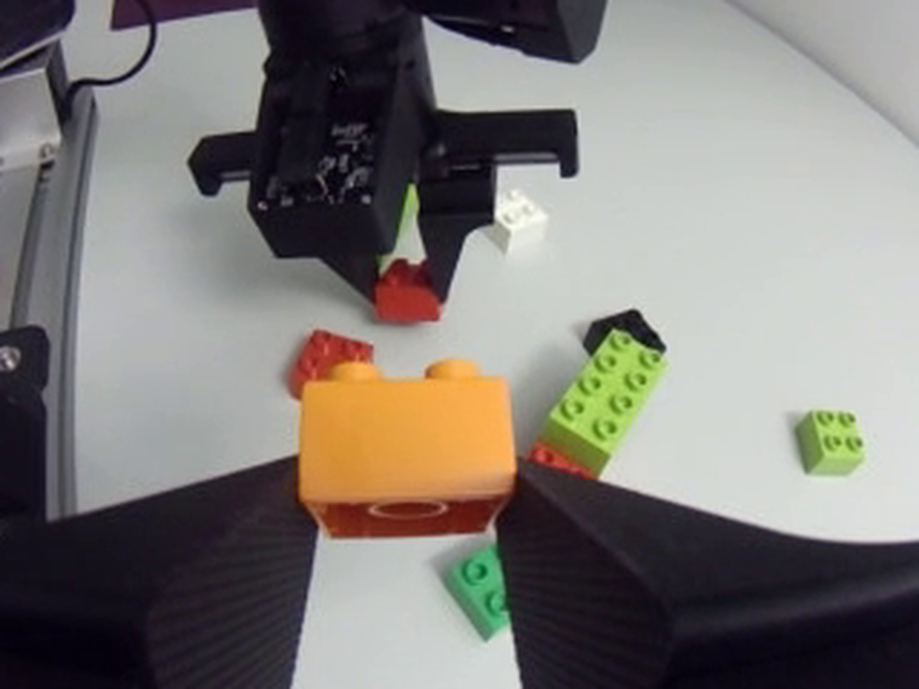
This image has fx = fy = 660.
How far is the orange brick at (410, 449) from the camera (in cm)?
10.1
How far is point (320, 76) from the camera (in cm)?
19.8
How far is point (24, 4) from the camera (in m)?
0.33
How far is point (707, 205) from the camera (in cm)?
45.9
